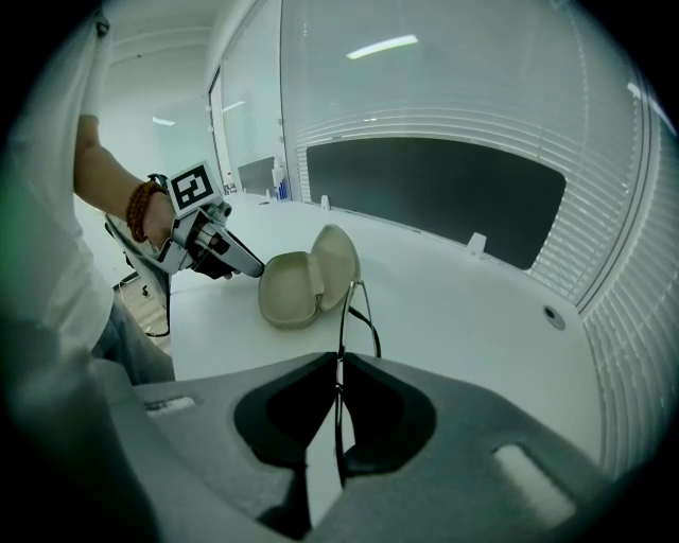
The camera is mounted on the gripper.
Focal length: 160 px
At what distance from the camera does pixel (382,134) appear?
=> 38.3 cm
How far away from the viewer does pixel (444,269) sit?
=> 29.7 cm
Which is farther out, pixel (474,168) or pixel (226,368)?
=> pixel (474,168)
Which one's nearer, pixel (289,144) or pixel (400,165)?
=> pixel (400,165)
